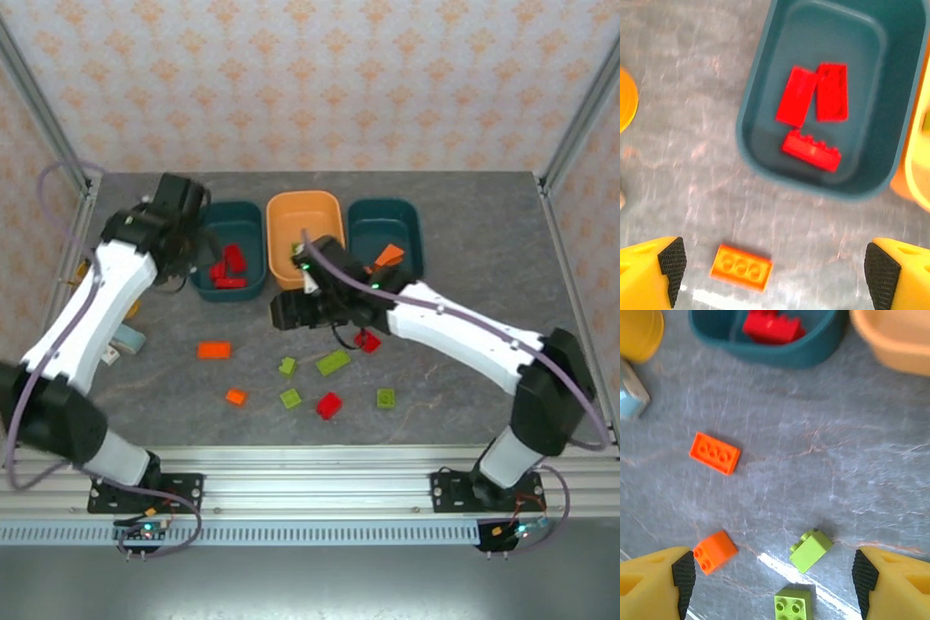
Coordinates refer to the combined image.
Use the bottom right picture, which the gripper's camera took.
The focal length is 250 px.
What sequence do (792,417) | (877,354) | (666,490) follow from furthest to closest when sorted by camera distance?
(666,490) → (792,417) → (877,354)

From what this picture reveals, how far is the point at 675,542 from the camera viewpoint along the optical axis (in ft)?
1.074

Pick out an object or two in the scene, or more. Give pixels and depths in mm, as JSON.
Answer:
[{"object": "counter", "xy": [853, 439], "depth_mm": 246}]

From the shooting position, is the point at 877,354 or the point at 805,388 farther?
the point at 805,388

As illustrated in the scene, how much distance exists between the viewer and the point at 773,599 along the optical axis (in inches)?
10.47

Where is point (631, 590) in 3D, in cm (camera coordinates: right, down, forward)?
(-3.5, 3.1, 6.1)

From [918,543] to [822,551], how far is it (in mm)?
82

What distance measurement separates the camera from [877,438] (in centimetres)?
23.7

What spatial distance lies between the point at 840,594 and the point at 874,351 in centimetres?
22.8

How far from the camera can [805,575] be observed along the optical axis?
25.4 centimetres

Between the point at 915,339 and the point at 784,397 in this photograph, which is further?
the point at 784,397

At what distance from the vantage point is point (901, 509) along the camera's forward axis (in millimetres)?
224

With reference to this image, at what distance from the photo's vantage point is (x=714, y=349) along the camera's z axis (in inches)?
12.94

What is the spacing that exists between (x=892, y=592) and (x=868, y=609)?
0.021 meters

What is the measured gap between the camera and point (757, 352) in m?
0.229

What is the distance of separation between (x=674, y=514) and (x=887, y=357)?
0.991ft

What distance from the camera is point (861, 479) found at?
24.0 centimetres

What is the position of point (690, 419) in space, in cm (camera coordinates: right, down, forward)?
(-11.4, -6.1, 33.5)
